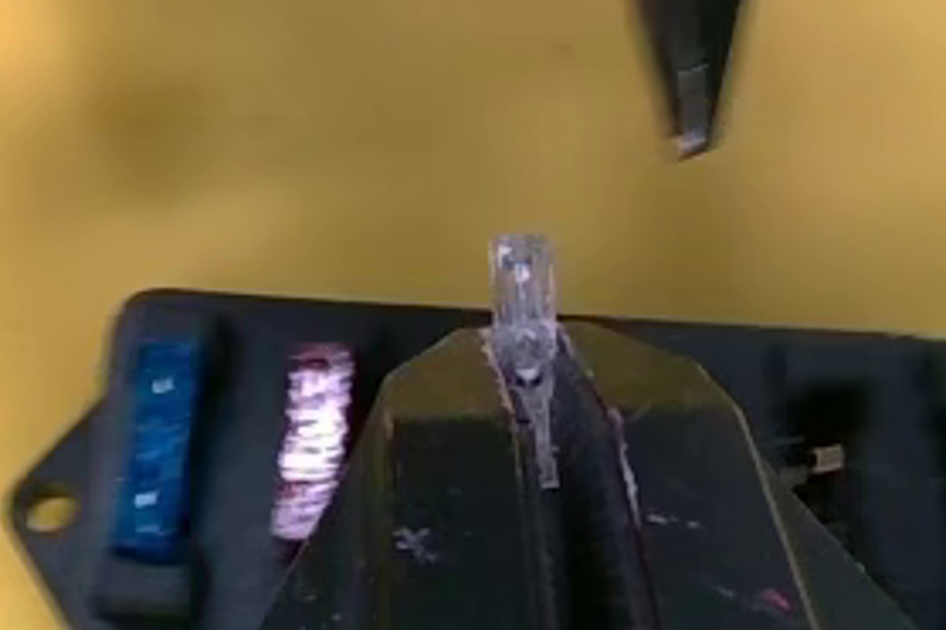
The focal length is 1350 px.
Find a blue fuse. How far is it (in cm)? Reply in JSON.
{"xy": [171, 364], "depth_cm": 13.5}
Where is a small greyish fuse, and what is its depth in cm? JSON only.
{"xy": [320, 370], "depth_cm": 13.7}
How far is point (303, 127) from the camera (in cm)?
17.4
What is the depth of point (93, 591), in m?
0.13
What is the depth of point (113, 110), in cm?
17.3
